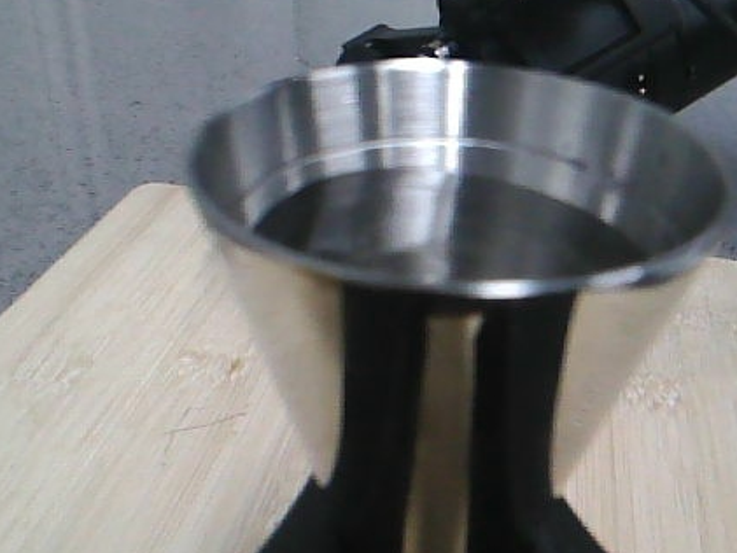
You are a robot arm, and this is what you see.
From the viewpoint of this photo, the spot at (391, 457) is 7.3 cm away.
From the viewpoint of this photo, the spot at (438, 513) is 7.9 cm away.
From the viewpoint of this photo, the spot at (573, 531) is 9.4 cm away.
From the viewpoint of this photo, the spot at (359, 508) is 8.2 cm away.
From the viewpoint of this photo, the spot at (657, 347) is 25.9 cm away.
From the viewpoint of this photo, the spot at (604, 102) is 8.9 cm away.
